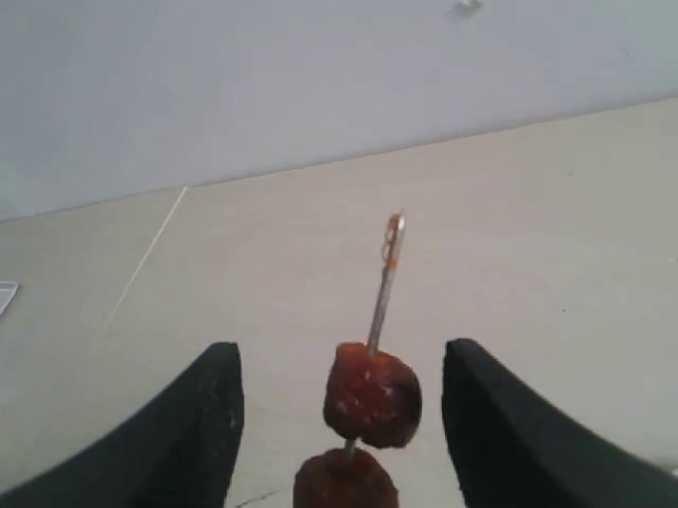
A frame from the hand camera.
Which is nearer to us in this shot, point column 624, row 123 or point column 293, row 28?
That would be point column 624, row 123.
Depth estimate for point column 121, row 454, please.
Around 7.3 centimetres.
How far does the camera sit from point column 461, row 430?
10.5 centimetres from the camera.
